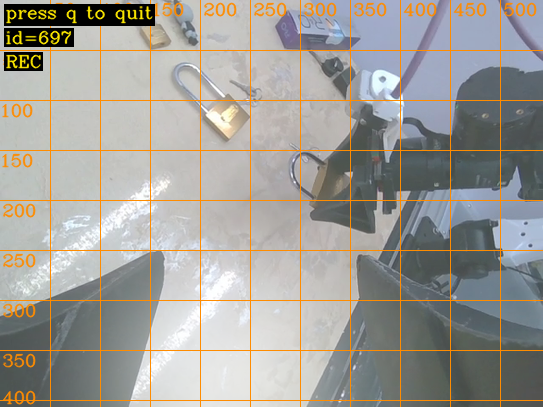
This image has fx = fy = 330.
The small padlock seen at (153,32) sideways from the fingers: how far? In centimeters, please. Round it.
15 to the left

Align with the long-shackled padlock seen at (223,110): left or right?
left

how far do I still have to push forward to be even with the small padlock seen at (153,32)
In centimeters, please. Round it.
37

